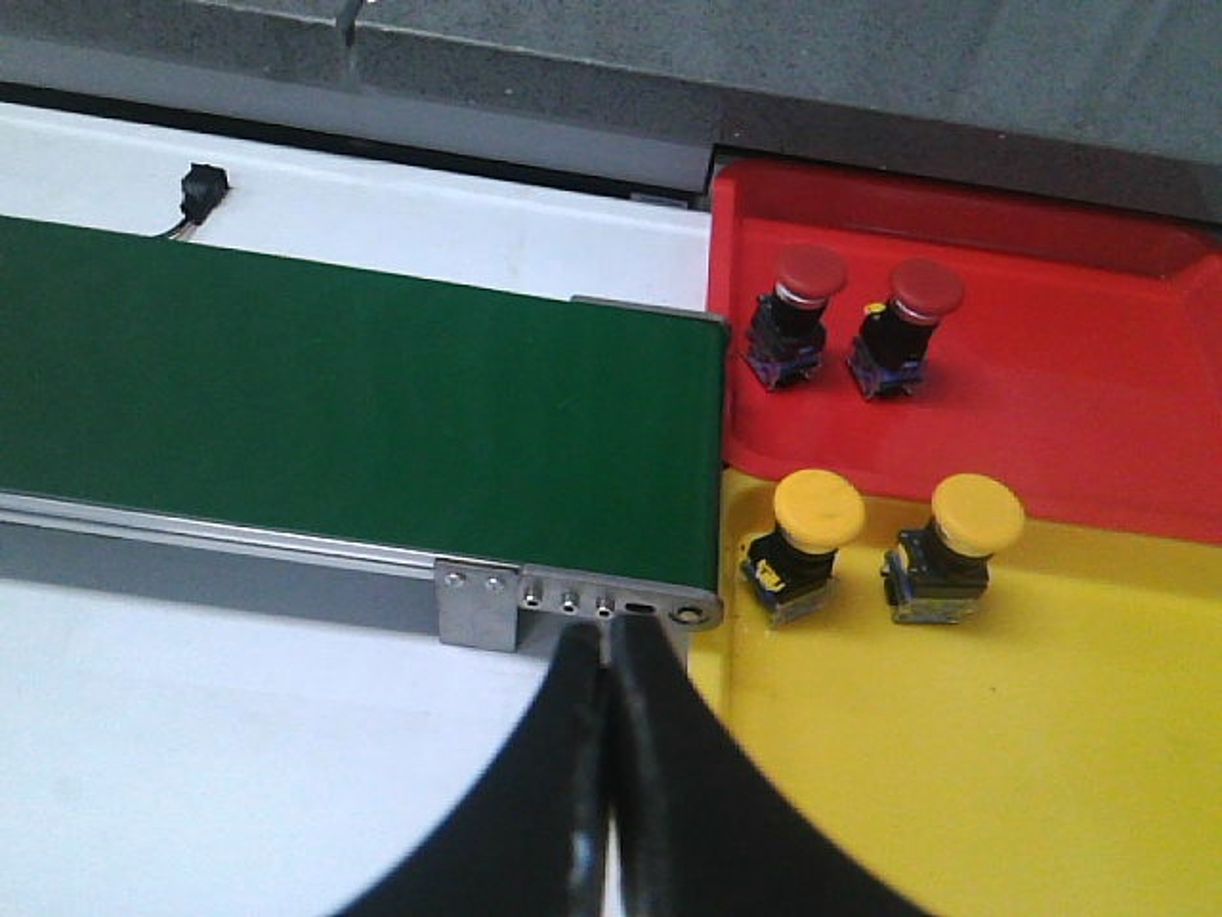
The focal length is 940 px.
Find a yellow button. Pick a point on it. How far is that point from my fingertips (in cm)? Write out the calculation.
Where the fingertips would meet: at (629, 694), depth ≈ 11.7 cm
Yellow button: at (816, 505), depth ≈ 38.3 cm
Ahead = object depth - fingertip depth = 38.3 - 11.7 = 26.6 cm
Right of the fingertips ≈ 8.3 cm
Down from the fingertips ≈ -0.4 cm
Distance = √(ahead² + right² + down²) = √(26.6² + 8.3² + (-0.4)²) = 27.9 cm
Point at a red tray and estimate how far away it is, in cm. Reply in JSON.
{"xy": [1072, 386], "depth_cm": 54.4}
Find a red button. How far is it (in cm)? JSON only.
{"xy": [927, 287], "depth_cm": 47.0}
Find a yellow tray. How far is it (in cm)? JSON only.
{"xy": [1016, 759], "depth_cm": 40.2}
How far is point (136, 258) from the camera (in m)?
0.44
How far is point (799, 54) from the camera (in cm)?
56.7
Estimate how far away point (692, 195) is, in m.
0.62
